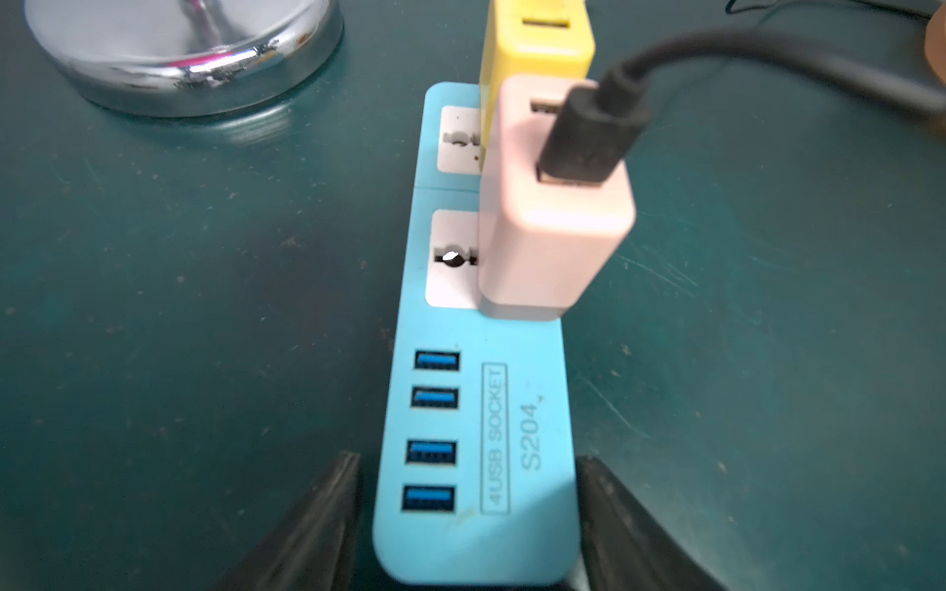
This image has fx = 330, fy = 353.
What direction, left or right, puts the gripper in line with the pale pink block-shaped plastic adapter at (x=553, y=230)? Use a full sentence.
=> The side of the gripper that the pale pink block-shaped plastic adapter at (x=553, y=230) is on is the right.
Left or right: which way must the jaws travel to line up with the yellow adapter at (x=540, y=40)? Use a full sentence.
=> To reach the yellow adapter at (x=540, y=40), the hand has to go right.
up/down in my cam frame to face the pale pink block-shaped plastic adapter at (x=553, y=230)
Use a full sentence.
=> For pointing at the pale pink block-shaped plastic adapter at (x=553, y=230), the required shift in the wrist image is up.
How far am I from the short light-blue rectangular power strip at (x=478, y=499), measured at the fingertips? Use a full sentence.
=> The straight-line distance between the gripper tips and the short light-blue rectangular power strip is 20 millimetres.
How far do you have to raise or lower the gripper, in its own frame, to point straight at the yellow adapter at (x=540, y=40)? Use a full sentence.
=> To bring the jaws onto the yellow adapter at (x=540, y=40) vertically in the wrist view, the gripper should travel 103 millimetres up.
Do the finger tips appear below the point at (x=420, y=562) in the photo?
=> No.
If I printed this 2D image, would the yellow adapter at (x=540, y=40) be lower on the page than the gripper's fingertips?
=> No.
